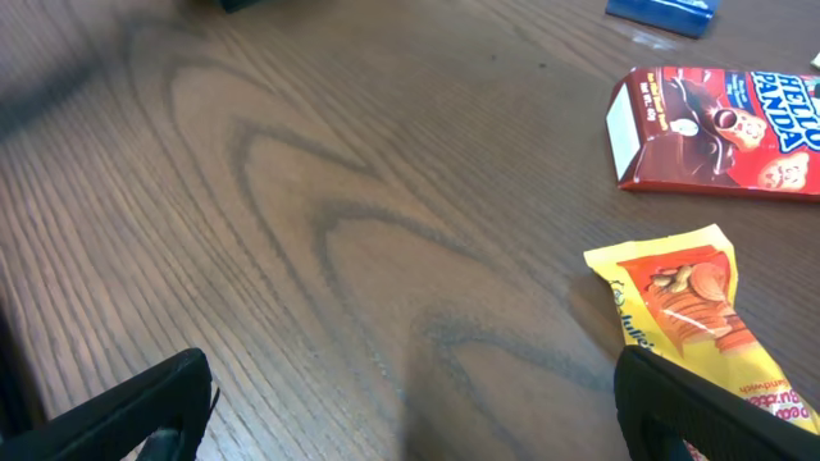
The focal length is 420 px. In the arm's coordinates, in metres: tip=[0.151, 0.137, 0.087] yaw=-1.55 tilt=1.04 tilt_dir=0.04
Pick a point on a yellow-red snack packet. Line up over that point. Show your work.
Yellow-red snack packet: pixel (670, 274)
Where the gripper would land: (416, 445)
Error right in the image ≈ 0.116 m
Error up in the image ≈ 0.065 m
Image right, in the arm's axes = (cos(yaw), sin(yaw)) = (cos(-1.55), sin(-1.55)) = (0.021, -1.000)
Image up, in the arm's axes = (-sin(yaw), cos(yaw)) = (1.000, 0.021)
Move = error right × image right + error up × image up = 0.116 × (0.021, -1.000) + 0.065 × (1.000, 0.021) = (0.067, -0.115) m
Target = tip + move = (0.151, 0.137) + (0.067, -0.115) = (0.218, 0.022) m
Length of the move = √(0.067² + (-0.115)²) = 0.133 m
Already lined up (within 0.02 m)? 0.133 ≥ 0.02, so no
